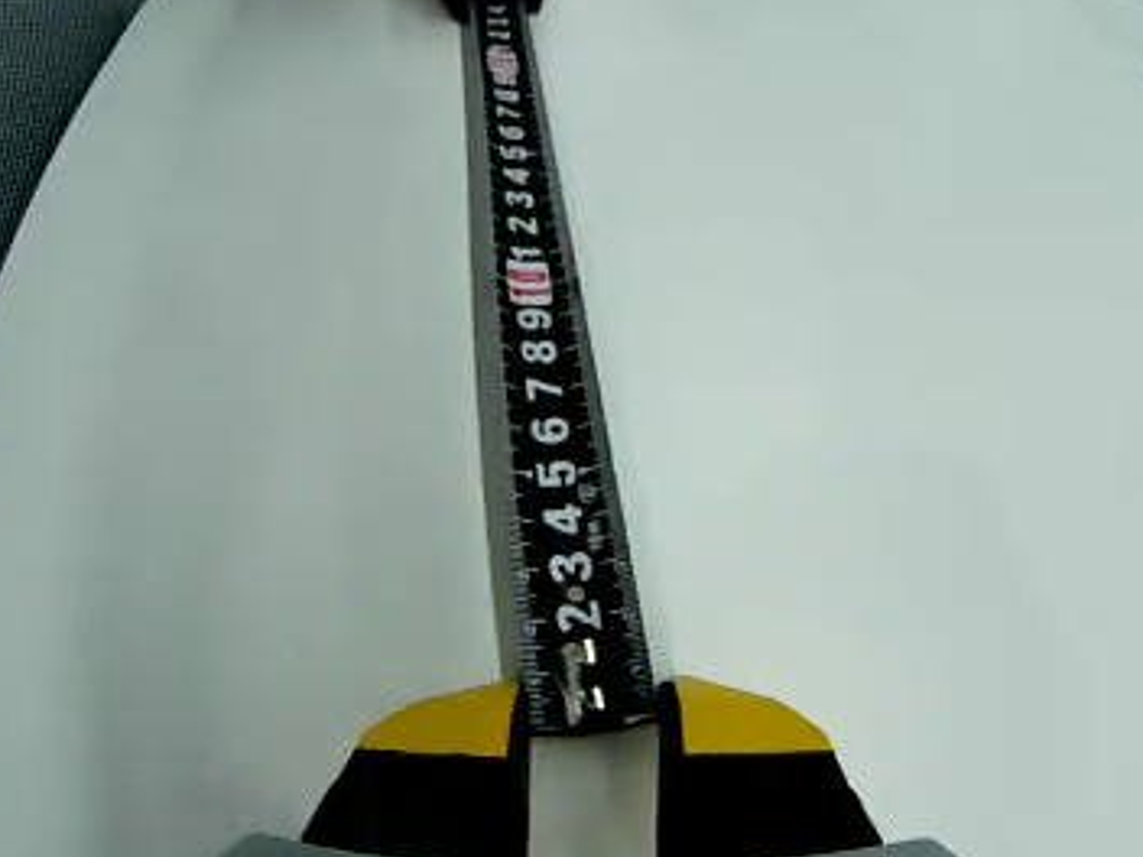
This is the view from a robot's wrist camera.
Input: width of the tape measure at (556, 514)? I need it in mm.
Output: Roughly 25mm.
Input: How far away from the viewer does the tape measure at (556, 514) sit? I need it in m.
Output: Estimated at 0.137m.
